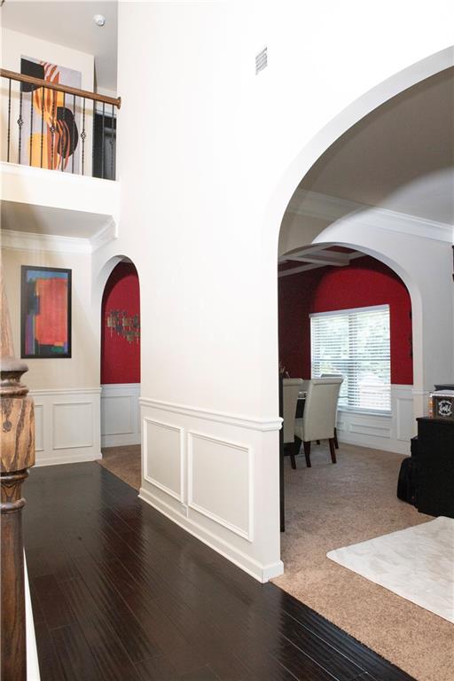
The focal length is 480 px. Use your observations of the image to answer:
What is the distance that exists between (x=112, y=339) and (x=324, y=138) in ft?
16.5

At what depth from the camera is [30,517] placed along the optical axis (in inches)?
153

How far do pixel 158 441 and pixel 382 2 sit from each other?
3358 millimetres

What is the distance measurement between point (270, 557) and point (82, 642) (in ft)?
3.54

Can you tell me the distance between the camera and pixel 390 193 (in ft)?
15.5

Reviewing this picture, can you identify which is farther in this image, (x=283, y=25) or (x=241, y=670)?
(x=283, y=25)

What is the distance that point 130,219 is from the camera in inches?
189

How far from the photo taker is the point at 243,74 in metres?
3.01

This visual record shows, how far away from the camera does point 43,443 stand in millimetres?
5840

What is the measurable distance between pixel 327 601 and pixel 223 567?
2.27ft

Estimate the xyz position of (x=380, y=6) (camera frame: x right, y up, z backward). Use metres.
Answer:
(0.65, 1.40, -2.04)

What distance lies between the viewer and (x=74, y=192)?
4961mm

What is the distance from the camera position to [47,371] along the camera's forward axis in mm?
5941

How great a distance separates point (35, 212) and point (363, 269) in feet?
15.2

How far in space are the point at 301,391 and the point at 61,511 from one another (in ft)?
11.8

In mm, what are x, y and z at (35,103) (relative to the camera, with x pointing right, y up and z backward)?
(-2411, 2993, -6117)

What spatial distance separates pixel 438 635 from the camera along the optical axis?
2.18 metres

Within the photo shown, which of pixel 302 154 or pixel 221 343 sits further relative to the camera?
pixel 221 343

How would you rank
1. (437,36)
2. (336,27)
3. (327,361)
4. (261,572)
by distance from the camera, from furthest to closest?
(327,361)
(261,572)
(336,27)
(437,36)

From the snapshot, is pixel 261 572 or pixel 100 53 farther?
pixel 100 53

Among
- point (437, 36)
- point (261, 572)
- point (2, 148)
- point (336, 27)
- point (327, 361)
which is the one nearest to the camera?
point (437, 36)

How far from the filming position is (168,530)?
11.7 ft

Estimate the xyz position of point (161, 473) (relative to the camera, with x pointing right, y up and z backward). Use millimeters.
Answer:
(-548, -1114, -4074)
